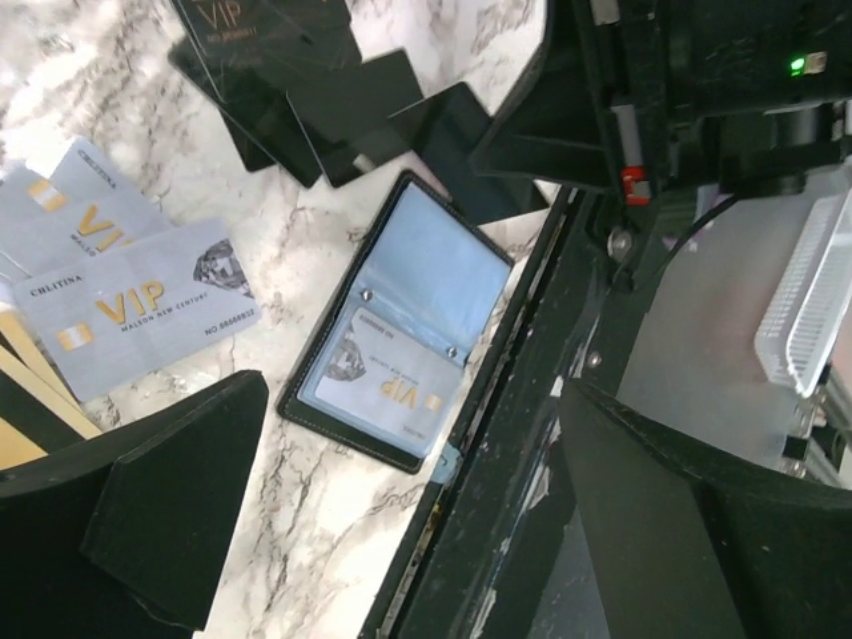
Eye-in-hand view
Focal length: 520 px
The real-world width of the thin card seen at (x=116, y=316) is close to 5.4 centimetres.
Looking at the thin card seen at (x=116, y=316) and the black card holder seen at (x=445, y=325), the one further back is the black card holder.
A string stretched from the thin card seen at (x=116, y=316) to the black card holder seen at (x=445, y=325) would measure 17.9 centimetres.
